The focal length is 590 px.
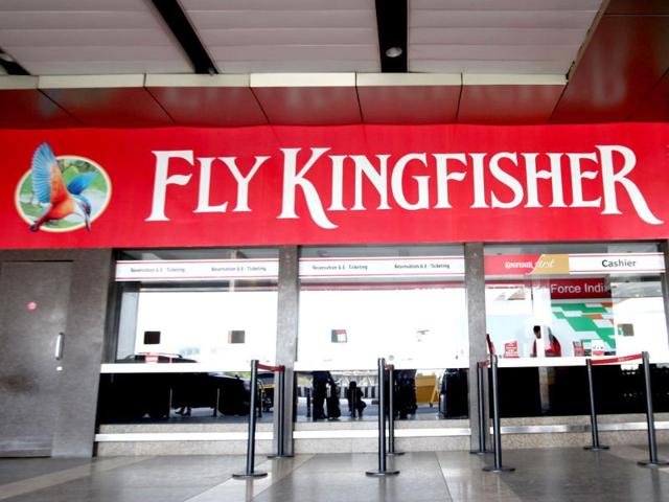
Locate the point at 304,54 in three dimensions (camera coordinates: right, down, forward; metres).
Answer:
(-0.29, -1.88, 5.63)

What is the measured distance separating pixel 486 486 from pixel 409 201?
10.9 ft

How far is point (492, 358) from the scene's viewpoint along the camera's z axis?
4.69 metres

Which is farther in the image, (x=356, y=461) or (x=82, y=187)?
(x=82, y=187)

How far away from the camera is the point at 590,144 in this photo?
668 cm

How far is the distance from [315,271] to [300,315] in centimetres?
51

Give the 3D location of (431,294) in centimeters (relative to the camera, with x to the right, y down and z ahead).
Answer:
(106, 47, 643)

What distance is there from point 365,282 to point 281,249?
39.2 inches

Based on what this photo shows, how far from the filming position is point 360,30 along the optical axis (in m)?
5.21

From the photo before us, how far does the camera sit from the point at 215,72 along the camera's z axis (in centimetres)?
593

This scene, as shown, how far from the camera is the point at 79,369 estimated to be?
245 inches

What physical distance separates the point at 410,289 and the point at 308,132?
2141 mm

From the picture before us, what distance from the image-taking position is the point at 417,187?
6559 millimetres

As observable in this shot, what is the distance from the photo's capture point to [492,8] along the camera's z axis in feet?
16.2

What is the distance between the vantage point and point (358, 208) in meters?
6.52

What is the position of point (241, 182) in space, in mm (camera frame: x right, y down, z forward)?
(-1047, -775, 6656)

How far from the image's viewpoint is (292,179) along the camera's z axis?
6.64 metres

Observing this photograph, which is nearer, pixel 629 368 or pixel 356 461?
pixel 356 461

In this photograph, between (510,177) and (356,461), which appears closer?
(356,461)

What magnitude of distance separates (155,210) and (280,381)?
2388 mm

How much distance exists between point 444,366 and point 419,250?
129cm
